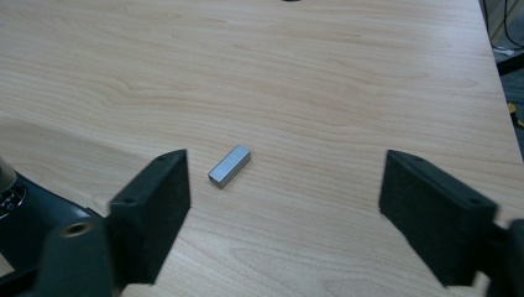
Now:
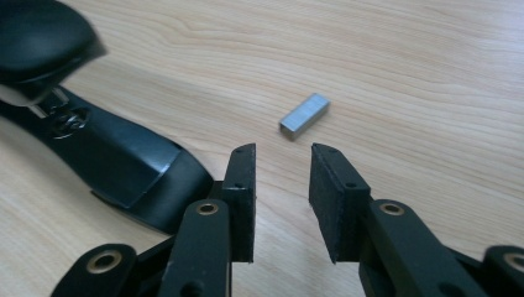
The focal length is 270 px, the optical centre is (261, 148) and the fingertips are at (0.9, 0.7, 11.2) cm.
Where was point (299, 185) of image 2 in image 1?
[226, 227]
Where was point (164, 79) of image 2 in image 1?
[107, 140]
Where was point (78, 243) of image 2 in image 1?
out of view
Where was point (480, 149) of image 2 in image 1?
[367, 180]
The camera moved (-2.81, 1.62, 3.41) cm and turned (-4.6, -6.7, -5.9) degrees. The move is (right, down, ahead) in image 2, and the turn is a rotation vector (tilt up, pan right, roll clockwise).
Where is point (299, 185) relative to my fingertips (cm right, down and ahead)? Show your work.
Same point in image 1: (226, 227)
Lens distortion: small
Without the rotation = (226, 227) rotated by (4.6, 6.7, 5.9) degrees = (252, 201)
Disparity in x = 252 - 299 = -47 px
Pixels from centre = 252 - 261 = -9 px
Depth = (focal length × move right - pixels from centre × move ahead) / disparity = (270 × (-2.81) - (-9) × 3.41) / (-47) = (-758.7 - (-30.69)) / (-47) = -728.01 / (-47) = 15.5 cm
Right of the camera = (x - centre x) × depth / focal length = (299 - 261) × 15.5 / 270 = 2.2 cm
Down from the camera = (y - centre y) × depth / focal length = (185 - 148) × 15.5 / 270 = 2.1 cm
Offset = (right, down, depth) - fingertips = (2.2, 2.1, 15.5) - (0.9, 0.7, 11.2) = (1.3, 1.4, 4.3) cm
Between the fingers? no
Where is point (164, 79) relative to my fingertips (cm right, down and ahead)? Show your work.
Same point in image 1: (107, 140)
Lens distortion: small
Without the rotation = (107, 140) rotated by (4.6, 6.7, 5.9) degrees = (148, 106)
Disparity in y = 106 - 79 = 27 px
Pixels from centre = 106 - 148 = -42 px
Depth = (focal length × move down - pixels from centre × move ahead) / disparity = (270 × 1.62 - (-42) × 3.41) / 27 = (437.4 - (-143.22)) / 27 = 580.62 / 27 = 21.5 cm
Right of the camera = (x - centre x) × depth / focal length = (164 - 261) × 21.5 / 270 = -7.7 cm
Down from the camera = (y - centre y) × depth / focal length = (79 - 148) × 21.5 / 270 = -5.5 cm
Offset = (right, down, depth) - fingertips = (-7.7, -5.5, 21.5) - (0.9, 0.7, 11.2) = (-8.6, -6.2, 10.3) cm
Between the fingers? no
